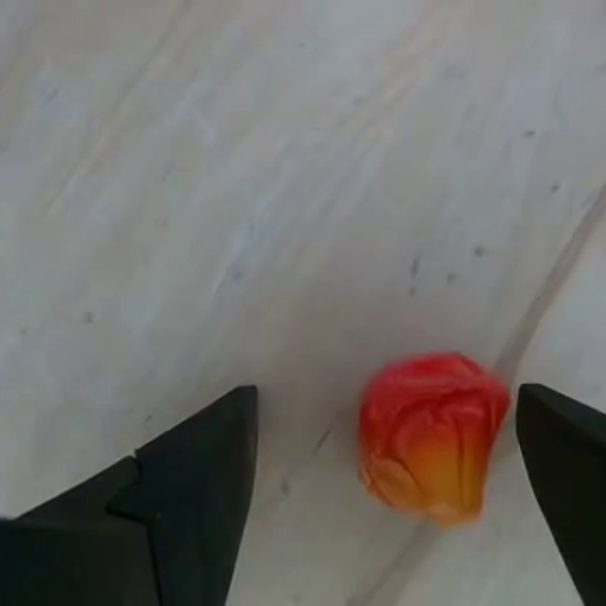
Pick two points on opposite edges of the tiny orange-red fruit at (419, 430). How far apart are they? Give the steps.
Real size: about 2.3 cm
Endpoints: (360, 414), (490, 449)
Apparent size = sqrt((490 - 360)^2 + (449 - 414)^2) = 135 px
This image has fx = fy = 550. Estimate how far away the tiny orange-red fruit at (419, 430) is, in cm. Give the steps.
Distance from the camera = focal length * real size / apparent size = 550 * 2.3 / 135 = 9.4 cm
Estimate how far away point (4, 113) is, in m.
0.107
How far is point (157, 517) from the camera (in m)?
0.060
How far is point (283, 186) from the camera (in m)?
0.111
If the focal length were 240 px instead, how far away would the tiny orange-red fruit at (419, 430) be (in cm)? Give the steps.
Distance from the camera = focal length * real size / apparent size = 240 * 2.3 / 135 = 4.1 cm
